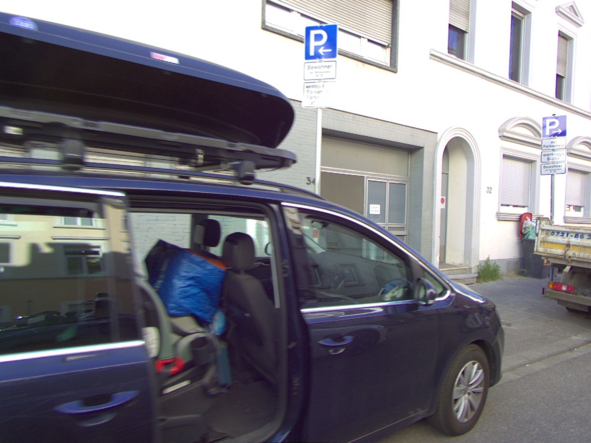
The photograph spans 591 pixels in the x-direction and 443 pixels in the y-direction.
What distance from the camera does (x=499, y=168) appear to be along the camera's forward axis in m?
10.1

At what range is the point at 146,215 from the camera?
1.55 meters

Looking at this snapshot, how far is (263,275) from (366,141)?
4918mm

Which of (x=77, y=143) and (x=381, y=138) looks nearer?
(x=77, y=143)

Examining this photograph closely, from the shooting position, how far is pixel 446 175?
9620mm

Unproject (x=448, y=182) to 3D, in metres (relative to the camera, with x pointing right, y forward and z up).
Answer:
(4.01, 9.54, 0.97)

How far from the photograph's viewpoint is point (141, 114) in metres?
2.37

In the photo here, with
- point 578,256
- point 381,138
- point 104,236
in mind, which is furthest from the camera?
point 381,138

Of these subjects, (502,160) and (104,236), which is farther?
(502,160)

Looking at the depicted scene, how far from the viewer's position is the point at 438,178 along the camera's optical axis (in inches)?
374

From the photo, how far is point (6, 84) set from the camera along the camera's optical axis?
1.98m

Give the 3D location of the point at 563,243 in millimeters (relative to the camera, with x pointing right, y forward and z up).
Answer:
(3889, 5287, -314)

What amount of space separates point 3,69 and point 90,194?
43.7 inches

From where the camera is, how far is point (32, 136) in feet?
5.01

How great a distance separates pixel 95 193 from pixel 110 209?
3.8 inches

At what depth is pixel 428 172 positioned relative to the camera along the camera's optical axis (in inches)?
322

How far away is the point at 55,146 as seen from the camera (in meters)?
1.51

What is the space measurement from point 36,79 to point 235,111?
1182 millimetres

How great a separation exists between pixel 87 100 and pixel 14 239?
1337 mm

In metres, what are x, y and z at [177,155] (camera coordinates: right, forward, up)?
(-0.62, 1.92, 0.33)

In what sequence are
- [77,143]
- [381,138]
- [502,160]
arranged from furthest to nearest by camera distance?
[502,160] > [381,138] > [77,143]

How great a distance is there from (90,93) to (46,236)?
52.1 inches

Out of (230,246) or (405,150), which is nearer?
(230,246)
